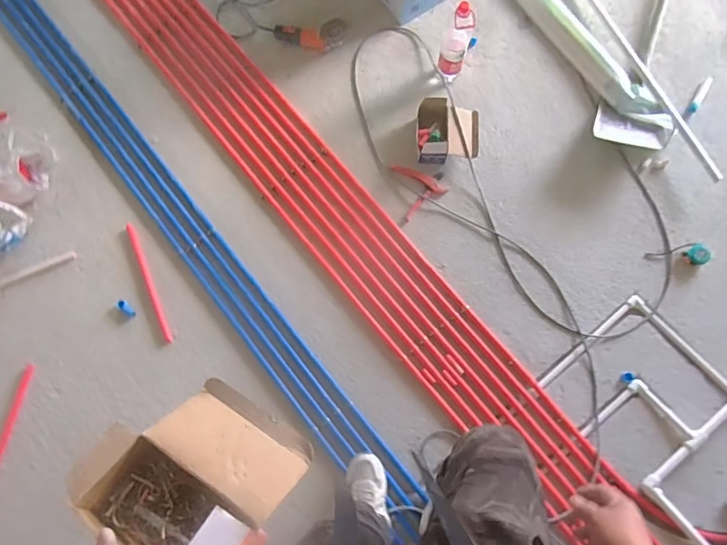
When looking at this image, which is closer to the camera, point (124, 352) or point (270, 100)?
point (124, 352)

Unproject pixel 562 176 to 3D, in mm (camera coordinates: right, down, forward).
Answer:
(680, -328, 1600)

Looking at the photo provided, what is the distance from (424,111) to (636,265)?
2.854 feet

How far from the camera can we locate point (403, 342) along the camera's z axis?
1.48 meters

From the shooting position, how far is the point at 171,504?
0.54 metres

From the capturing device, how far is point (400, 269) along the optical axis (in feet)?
5.06

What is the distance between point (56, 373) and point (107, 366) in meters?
0.17

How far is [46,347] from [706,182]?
7.451 ft

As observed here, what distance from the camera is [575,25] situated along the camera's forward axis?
1.76 metres

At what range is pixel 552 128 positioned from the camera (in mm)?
1634

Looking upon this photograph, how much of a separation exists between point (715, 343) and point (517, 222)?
714 mm

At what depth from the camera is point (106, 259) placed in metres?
1.61

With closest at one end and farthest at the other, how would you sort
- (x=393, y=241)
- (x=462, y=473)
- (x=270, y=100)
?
1. (x=462, y=473)
2. (x=393, y=241)
3. (x=270, y=100)

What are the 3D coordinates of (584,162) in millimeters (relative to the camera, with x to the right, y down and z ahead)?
(752, -374, 1597)

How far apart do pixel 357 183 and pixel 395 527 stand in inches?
43.16

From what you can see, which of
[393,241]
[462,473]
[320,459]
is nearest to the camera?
[462,473]

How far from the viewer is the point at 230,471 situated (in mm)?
527

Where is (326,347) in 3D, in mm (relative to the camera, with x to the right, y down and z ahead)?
(-116, 238, 1484)

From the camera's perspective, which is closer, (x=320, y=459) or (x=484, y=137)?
(x=320, y=459)

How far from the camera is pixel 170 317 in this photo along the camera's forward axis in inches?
61.51

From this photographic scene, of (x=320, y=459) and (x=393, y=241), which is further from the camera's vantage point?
(x=393, y=241)

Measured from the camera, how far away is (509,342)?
58.07 inches

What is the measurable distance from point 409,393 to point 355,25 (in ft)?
4.34
